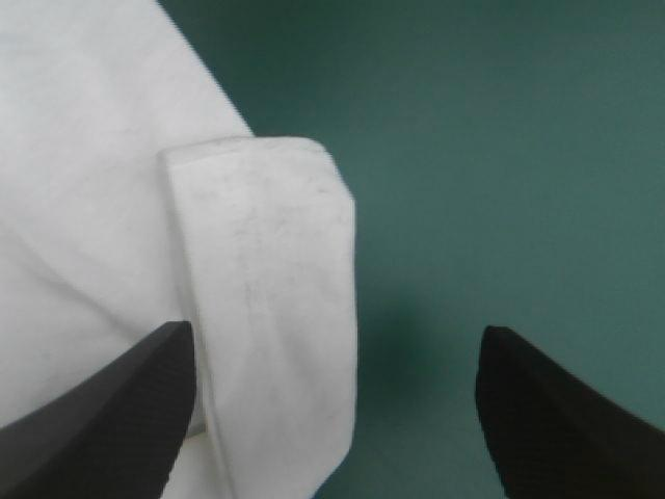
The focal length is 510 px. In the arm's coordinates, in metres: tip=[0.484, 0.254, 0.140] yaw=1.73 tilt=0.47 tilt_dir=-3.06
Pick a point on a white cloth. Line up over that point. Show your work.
White cloth: at (105, 88)
Spot straight below the gripper: (329, 341)
Offset right in the image ≈ -0.073 m
Offset up in the image ≈ 0.077 m
Image right, in the arm's axes = (cos(yaw), sin(yaw)) = (cos(1.73), sin(1.73)) = (-0.159, 0.987)
Image up, in the arm's axes = (-sin(yaw), cos(yaw)) = (-0.987, -0.159)
Move = offset right · image right + offset up · image up = -0.073 · (-0.159, 0.987) + 0.077 · (-0.987, -0.159) = (-0.064, -0.084) m
Target = tip + move = (0.484, 0.254) + (-0.064, -0.084) = (0.420, 0.170) m
Distance to move = √((-0.064)² + (-0.084)²) = 0.106 m
Lined up before the move (within 0.02 m)? 0.106 ≥ 0.02, so no
